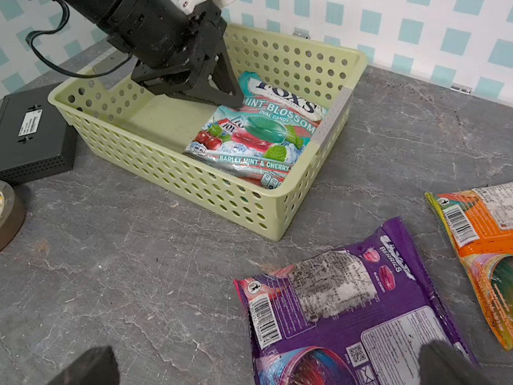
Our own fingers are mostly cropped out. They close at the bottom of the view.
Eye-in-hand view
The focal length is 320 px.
The left/right displacement of the pale yellow-green perforated plastic basket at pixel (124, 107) relative to the tool tip is 19.3 cm to the left.
In the gripper's forward direction, the gap from the tips to the purple candy bag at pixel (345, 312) measures 12.0 cm.
To be in line with the purple candy bag, the fingertips should slide 6.0 cm to the right.
